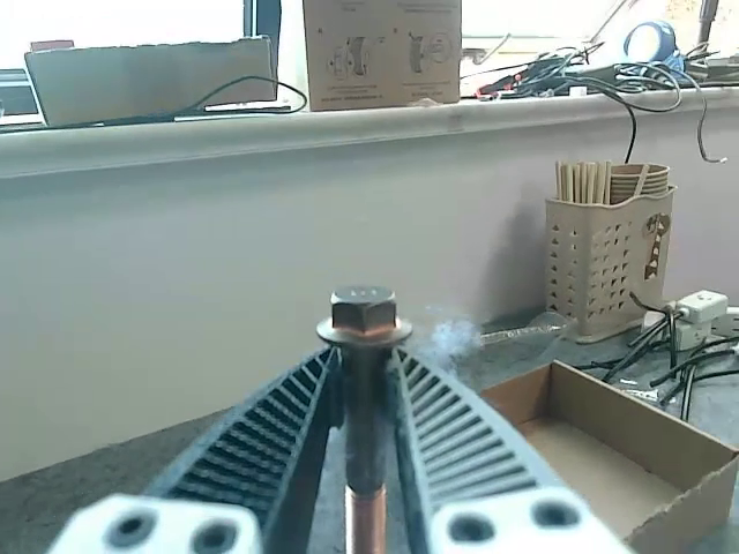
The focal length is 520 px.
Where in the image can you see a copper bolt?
(364,327)

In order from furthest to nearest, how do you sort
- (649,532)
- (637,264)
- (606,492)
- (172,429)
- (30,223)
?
(637,264) > (172,429) > (30,223) > (606,492) > (649,532)

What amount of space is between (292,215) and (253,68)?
133 millimetres

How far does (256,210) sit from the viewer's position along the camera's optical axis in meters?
0.48

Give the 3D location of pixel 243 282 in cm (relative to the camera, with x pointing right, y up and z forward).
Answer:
(-11.9, -0.5, 48.9)

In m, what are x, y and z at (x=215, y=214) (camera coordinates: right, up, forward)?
(-0.137, 0.056, 0.462)

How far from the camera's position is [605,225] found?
554 millimetres

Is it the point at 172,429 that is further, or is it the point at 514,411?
the point at 172,429

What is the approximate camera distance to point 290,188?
0.49 m

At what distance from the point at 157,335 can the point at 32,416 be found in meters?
0.11

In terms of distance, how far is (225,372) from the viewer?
501mm

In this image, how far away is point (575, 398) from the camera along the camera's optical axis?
43.5 cm

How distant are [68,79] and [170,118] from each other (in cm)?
7.5

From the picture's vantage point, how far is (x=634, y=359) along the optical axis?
1.754ft

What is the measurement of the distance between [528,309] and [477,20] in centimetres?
83.7

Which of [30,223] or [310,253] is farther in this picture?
[310,253]

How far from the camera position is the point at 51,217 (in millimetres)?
401

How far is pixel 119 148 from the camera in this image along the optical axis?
15.75 inches
